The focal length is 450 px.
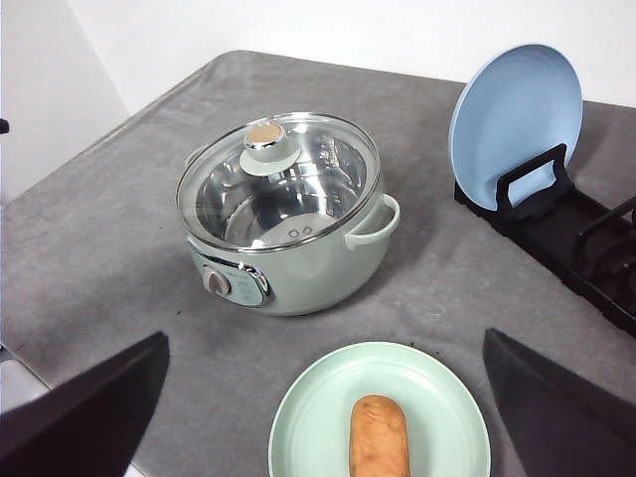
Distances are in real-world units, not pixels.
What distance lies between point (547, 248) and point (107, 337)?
1.809ft

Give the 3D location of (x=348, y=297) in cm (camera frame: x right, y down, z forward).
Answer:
(2.7, 7.5, 55.4)

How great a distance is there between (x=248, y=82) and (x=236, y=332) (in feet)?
2.061

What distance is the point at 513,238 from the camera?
22.28 inches

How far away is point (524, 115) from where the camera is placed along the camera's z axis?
570mm

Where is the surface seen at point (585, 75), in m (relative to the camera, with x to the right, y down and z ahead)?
(0.410, -0.257, 0.714)

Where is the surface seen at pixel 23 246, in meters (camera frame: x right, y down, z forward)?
(-0.491, 0.016, 0.732)

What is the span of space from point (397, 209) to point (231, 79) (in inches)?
27.02

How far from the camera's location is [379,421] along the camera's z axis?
0.399 m

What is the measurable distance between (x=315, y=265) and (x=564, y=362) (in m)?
0.271

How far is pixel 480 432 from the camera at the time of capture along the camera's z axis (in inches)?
16.11

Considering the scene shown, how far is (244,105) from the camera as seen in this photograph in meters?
0.920

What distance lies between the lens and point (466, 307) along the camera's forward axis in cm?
51.7

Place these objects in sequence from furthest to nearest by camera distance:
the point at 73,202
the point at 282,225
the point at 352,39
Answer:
the point at 352,39
the point at 73,202
the point at 282,225

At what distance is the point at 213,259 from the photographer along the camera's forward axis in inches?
18.78

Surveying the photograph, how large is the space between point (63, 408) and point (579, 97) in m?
0.642

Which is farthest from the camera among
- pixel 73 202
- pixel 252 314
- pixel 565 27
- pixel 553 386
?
pixel 73 202

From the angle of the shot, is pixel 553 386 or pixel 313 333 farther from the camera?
pixel 313 333

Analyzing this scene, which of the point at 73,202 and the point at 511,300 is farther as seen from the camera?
the point at 73,202

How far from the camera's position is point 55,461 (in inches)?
2.94

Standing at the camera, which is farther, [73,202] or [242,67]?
[242,67]

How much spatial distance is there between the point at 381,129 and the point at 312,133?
23.0cm

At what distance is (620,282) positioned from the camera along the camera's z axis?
1.586 feet
